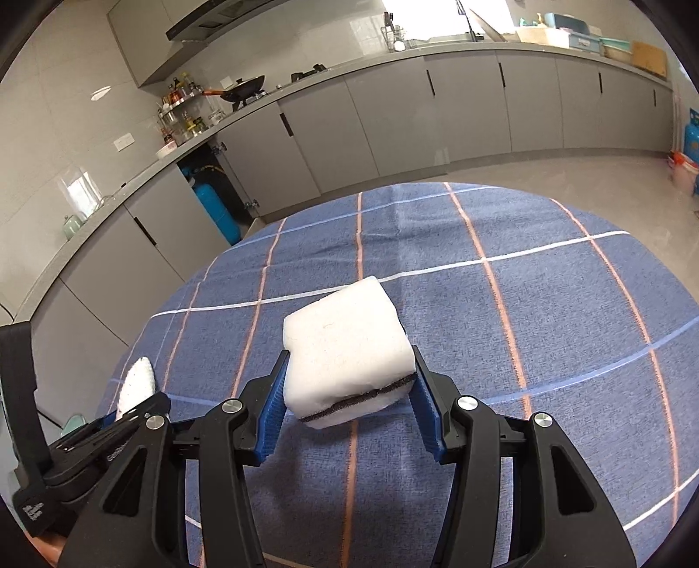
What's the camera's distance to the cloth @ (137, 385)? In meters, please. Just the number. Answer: 0.179
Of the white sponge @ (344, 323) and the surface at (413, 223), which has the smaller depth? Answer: white sponge @ (344, 323)
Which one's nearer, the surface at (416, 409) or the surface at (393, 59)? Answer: surface at (416, 409)
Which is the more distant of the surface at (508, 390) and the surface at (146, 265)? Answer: surface at (146, 265)
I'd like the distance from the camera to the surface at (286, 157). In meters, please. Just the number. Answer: 1.445
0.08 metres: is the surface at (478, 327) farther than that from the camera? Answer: yep
